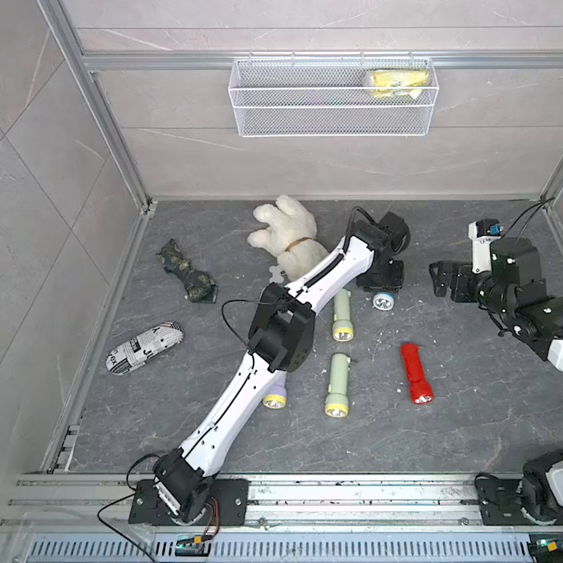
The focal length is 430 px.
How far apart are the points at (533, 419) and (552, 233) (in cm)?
54.6
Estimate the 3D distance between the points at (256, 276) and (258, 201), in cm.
26.7
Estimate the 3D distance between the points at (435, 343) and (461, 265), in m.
0.29
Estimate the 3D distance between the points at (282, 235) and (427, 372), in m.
0.45
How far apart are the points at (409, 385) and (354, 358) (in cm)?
12.7
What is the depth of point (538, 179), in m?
1.23
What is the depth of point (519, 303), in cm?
61.1
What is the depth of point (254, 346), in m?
0.69
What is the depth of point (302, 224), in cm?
104.9
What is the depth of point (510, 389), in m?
0.89
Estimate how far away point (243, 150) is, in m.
1.15
